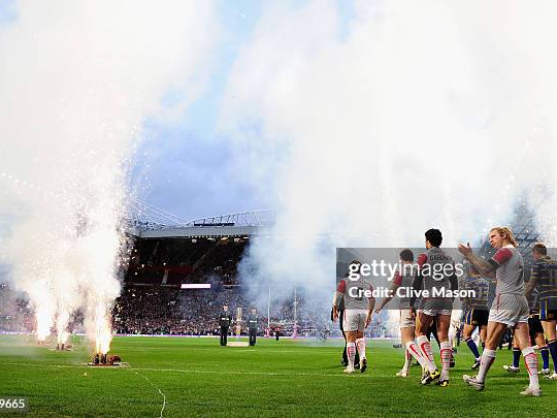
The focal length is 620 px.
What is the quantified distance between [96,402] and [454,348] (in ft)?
56.2

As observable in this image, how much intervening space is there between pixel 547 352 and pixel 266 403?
6685 millimetres

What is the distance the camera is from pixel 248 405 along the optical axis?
22.7 ft

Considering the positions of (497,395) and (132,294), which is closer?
(497,395)

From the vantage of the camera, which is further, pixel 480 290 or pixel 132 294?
pixel 132 294

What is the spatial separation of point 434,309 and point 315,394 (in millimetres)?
2559

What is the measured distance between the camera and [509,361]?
53.3ft

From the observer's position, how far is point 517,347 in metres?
11.5

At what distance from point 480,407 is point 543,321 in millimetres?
4813

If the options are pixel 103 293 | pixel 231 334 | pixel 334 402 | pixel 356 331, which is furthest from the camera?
pixel 231 334

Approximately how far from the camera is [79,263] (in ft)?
89.3

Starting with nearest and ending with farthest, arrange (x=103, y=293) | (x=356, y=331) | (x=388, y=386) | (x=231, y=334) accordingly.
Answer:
(x=388, y=386)
(x=356, y=331)
(x=103, y=293)
(x=231, y=334)

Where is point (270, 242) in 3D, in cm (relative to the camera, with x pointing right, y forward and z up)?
(-76, 6088, -324)

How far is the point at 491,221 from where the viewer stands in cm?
4101

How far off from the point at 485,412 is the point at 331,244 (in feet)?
160

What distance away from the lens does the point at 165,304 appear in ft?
211

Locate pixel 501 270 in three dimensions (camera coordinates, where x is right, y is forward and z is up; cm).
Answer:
(294, 817, -82)

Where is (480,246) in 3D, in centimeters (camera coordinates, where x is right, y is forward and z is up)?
(1456, 4476, -268)

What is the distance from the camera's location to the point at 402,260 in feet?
34.6

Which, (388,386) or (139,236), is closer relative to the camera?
(388,386)

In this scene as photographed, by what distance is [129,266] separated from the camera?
228 ft

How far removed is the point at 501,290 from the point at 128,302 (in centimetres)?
5995

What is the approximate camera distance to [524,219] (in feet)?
134
